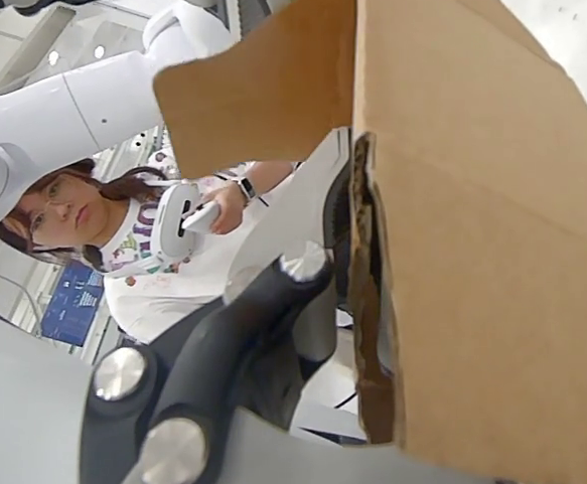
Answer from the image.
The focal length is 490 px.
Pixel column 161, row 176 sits 104 cm from the camera.
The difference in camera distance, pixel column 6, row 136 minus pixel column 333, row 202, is 40 cm.
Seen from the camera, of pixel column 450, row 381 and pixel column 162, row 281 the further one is pixel column 162, row 281.
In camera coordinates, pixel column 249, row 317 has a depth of 8 cm.
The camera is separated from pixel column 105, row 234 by 104 cm.
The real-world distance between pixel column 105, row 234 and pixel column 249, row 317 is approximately 103 cm.
